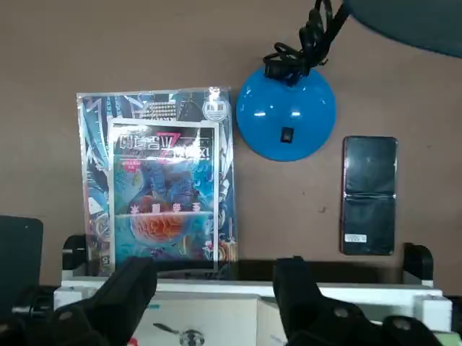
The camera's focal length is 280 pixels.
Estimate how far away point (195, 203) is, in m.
0.384
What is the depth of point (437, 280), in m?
0.398
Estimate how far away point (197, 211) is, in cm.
38.5
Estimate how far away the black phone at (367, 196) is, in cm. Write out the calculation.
Actual size ≈ 16.6 cm
Edges: (366, 254), (370, 136)
Size in the image = sqrt((370 - 366)^2 + (254 - 136)^2) = 118 px
Depth = focal length * actual size / size in the image = 280 * 16.6 / 118 = 39.4 cm
